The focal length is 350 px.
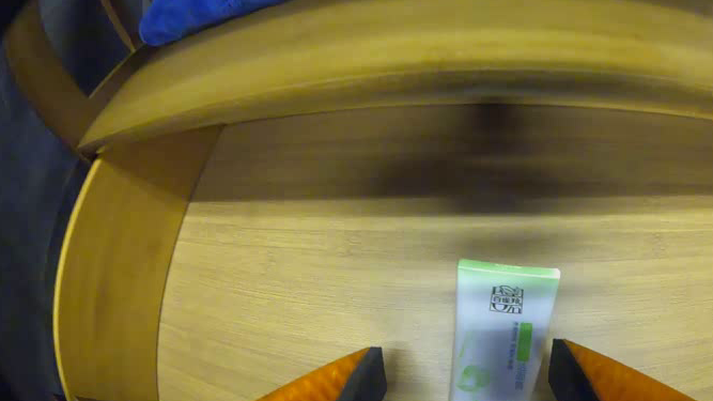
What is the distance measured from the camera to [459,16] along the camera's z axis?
0.13 meters

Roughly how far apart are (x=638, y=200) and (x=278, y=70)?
0.754 feet

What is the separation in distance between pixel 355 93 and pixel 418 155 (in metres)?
0.13

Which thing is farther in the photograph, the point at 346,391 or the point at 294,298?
the point at 294,298

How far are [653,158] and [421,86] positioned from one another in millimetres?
198

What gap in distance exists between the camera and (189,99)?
0.538 feet

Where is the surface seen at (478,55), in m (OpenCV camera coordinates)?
(0.039, -0.060, 0.109)

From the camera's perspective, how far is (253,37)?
0.18 meters

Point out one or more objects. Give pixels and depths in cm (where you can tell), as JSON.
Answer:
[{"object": "single white tube", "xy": [496, 369]}, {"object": "bench", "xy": [466, 48], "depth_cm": 11.3}]

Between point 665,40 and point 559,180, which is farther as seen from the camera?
point 559,180

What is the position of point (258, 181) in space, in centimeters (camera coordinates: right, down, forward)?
(-8.7, -1.9, 29.7)

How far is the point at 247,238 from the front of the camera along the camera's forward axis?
0.868 feet

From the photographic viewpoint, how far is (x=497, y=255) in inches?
7.55

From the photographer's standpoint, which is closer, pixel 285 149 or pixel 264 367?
pixel 264 367

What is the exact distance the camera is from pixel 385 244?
22.2cm

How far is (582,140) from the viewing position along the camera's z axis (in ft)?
0.70

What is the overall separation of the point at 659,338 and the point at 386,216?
194 mm

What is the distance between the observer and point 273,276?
23.8cm
